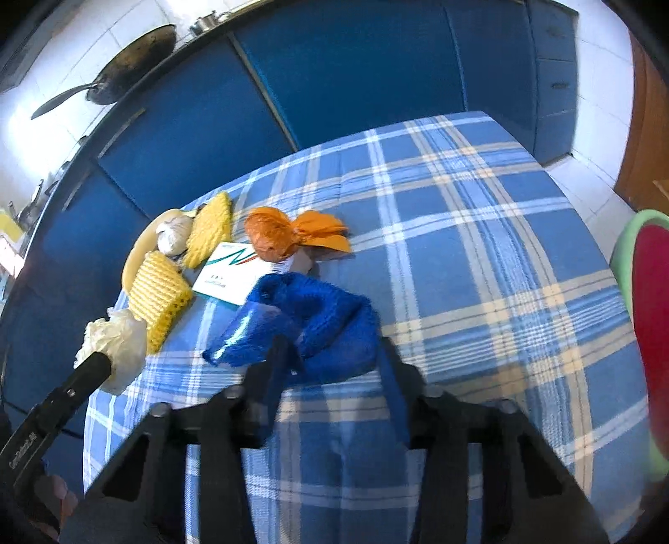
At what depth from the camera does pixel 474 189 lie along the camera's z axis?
162 mm

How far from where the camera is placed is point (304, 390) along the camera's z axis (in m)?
0.13

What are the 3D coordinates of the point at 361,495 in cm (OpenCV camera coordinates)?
(1.3, 10.4, 8.9)

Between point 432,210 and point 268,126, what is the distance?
0.43 m

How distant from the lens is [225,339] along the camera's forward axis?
124mm

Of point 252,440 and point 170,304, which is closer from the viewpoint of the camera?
point 252,440

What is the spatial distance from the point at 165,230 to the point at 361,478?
0.31 metres

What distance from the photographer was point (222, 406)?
0.223ft

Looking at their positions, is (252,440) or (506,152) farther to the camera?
(506,152)

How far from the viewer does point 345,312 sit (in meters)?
0.12

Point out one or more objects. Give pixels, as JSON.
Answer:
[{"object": "blue net", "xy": [334, 322]}]

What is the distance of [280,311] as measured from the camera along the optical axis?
120mm

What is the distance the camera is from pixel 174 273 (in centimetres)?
21.4

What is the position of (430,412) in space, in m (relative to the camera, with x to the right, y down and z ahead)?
(0.030, 0.042, 0.067)

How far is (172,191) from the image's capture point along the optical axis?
471 millimetres

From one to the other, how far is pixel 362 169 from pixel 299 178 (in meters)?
0.07

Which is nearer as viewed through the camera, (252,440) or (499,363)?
(252,440)

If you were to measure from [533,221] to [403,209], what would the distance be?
3.73 inches
